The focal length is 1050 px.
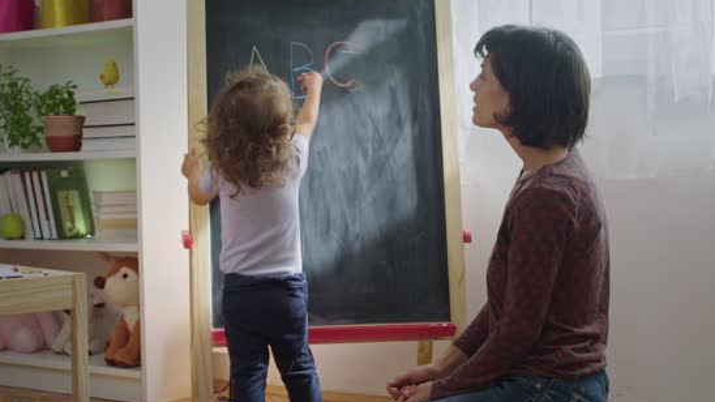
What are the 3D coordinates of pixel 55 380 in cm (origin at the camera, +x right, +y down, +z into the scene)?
(-117, 69, 399)

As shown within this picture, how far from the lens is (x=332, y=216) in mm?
3171

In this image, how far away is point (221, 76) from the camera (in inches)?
125

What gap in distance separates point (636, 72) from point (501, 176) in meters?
0.56

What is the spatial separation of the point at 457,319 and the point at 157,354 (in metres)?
1.24

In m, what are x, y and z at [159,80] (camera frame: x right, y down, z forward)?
(-0.72, -0.44, 3.82)

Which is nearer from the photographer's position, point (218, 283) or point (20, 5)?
point (218, 283)

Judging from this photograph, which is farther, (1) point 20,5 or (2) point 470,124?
(1) point 20,5

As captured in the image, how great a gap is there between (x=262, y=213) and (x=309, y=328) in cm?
42

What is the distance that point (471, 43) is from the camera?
348cm

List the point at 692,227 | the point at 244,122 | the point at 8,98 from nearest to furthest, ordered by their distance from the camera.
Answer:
the point at 244,122 → the point at 692,227 → the point at 8,98

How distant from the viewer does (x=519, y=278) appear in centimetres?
217

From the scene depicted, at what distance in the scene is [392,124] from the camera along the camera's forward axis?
3208 millimetres

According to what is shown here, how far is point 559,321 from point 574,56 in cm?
57

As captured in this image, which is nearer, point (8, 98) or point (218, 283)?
point (218, 283)

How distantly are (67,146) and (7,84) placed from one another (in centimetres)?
47

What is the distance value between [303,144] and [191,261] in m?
0.51

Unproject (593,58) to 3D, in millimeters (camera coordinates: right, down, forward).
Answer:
(735, -446, 3312)

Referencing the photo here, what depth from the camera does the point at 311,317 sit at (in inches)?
122

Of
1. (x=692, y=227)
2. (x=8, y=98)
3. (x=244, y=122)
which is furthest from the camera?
(x=8, y=98)

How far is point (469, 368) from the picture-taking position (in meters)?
2.28

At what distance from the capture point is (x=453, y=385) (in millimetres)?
2320

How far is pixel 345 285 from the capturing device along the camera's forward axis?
3139 millimetres
